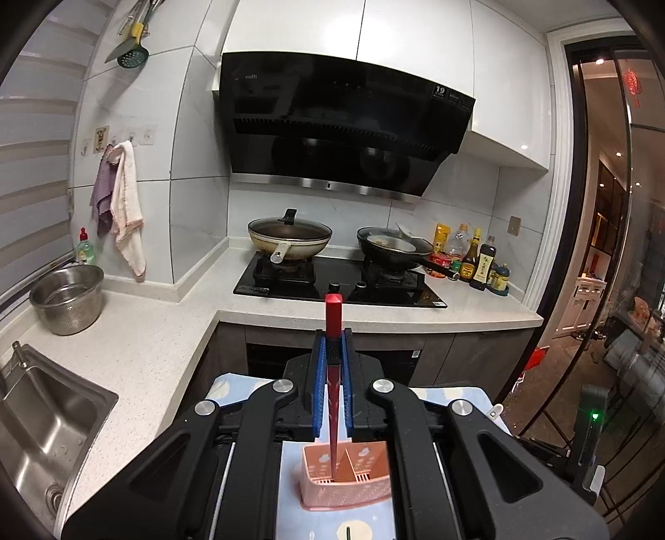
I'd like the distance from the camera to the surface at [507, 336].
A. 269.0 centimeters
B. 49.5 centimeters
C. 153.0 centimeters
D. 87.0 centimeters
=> D
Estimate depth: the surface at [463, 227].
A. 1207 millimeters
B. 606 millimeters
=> A
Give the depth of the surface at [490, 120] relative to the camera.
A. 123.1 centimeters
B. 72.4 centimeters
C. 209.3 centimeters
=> B
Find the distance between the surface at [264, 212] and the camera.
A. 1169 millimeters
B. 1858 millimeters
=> A
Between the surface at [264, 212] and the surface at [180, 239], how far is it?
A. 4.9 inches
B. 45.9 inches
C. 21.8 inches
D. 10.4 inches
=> C
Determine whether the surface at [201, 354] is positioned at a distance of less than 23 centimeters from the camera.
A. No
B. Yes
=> A
